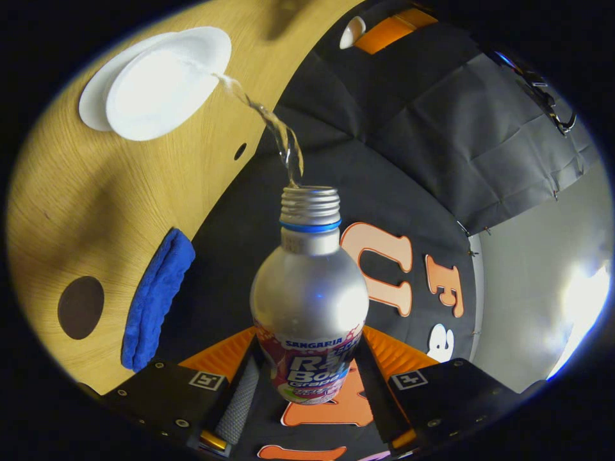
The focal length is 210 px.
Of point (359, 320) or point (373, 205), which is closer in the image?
point (359, 320)

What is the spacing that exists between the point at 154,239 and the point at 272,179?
0.413 metres

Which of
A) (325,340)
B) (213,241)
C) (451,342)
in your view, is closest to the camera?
(325,340)

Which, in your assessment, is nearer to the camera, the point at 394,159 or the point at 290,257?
the point at 290,257

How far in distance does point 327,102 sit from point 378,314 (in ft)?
2.689

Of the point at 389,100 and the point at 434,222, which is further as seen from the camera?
the point at 434,222

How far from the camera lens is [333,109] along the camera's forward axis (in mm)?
657

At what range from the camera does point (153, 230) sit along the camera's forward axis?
23.1 centimetres

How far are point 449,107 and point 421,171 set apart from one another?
37.2cm

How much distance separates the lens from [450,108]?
0.526 metres

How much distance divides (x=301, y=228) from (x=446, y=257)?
898 mm

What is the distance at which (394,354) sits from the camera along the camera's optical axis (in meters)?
0.085

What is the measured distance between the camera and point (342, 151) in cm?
66.2

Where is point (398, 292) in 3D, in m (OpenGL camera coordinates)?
(0.253, -0.195, -0.504)

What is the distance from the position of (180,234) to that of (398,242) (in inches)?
23.62

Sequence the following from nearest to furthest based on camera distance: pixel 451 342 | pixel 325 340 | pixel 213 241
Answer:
pixel 325 340
pixel 213 241
pixel 451 342

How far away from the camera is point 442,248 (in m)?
0.744

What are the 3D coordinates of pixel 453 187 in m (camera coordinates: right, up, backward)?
(0.700, 0.237, -0.780)

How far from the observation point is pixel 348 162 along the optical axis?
0.657 m

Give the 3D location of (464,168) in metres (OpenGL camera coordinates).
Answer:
(0.729, 0.333, -0.703)

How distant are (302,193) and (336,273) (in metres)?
0.041

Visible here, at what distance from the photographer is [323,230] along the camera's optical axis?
85mm

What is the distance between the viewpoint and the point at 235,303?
0.361m
